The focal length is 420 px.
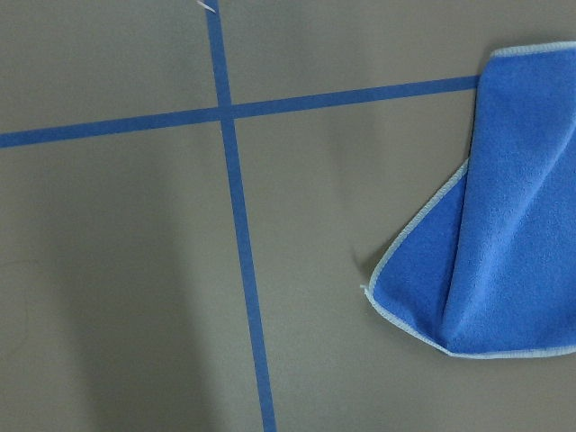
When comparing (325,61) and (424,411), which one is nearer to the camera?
(325,61)

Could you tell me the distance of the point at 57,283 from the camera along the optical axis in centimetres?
31.2

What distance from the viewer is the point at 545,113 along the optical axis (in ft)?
1.028

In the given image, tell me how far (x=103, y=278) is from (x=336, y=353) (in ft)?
0.617

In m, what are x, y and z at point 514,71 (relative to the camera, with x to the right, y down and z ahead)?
(0.170, -0.108, 0.314)

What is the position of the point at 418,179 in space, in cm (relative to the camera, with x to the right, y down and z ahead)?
(10.1, -2.7, 32.3)

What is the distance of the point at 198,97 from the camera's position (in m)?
0.308

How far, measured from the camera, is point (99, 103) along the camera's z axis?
304 mm

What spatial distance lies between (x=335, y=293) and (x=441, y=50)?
20.3 cm

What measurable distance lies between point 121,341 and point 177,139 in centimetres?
15.9

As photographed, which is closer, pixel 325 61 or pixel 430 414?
pixel 325 61

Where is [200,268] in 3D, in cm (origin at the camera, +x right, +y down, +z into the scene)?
(-6.8, 4.1, 31.7)

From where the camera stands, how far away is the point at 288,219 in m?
0.318

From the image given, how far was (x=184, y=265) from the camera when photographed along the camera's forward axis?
1.038 feet

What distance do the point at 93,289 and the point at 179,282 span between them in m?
0.065

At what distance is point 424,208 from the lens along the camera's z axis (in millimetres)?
323

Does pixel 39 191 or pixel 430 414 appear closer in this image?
pixel 39 191

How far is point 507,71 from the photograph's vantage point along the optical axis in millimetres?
314

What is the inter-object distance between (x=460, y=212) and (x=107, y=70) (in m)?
0.286

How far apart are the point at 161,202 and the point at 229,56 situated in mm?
120

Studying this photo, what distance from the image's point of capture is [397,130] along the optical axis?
1.046 ft
